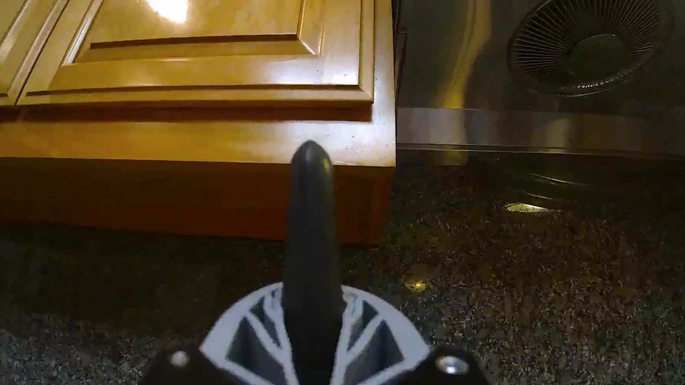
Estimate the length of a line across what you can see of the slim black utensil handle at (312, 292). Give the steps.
Physical size ≈ 1.6 cm
Endpoints: (282, 295), (340, 291)
Apparent size = √((340 − 282)² + (295 − 291)²) = 58 px
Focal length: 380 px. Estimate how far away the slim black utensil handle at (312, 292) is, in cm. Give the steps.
Distance = focal length × physical size ÷ apparent size = 380 × 1.6 ÷ 58 = 10.5 cm
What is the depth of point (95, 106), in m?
0.396
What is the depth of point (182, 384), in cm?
7.1
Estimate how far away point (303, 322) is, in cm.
9.9
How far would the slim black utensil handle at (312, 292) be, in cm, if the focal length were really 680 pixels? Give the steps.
Distance = focal length × physical size ÷ apparent size = 680 × 1.6 ÷ 58 = 18.8 cm
